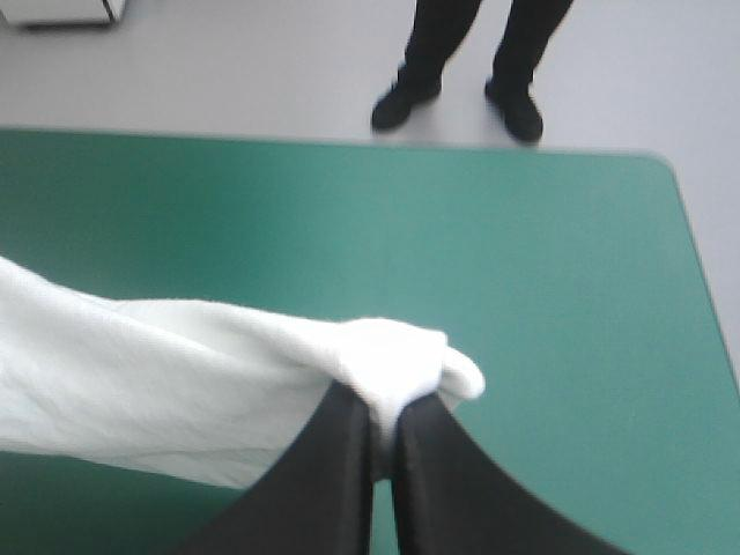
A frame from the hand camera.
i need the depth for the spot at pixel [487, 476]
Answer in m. roughly 0.076 m
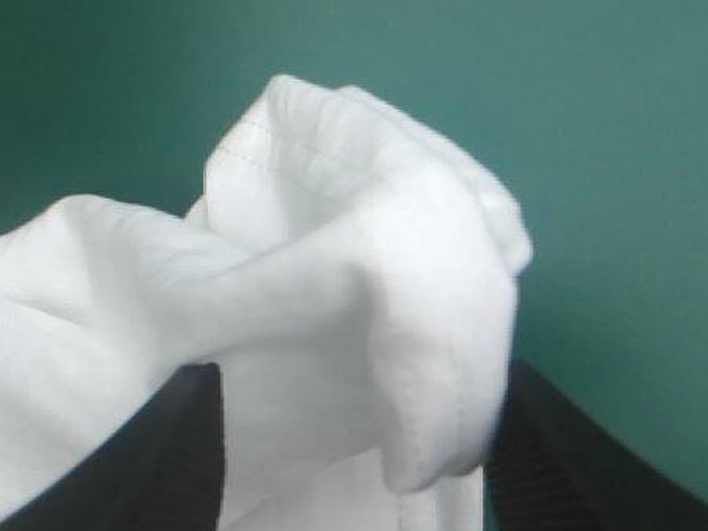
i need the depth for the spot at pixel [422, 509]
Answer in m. roughly 0.157 m
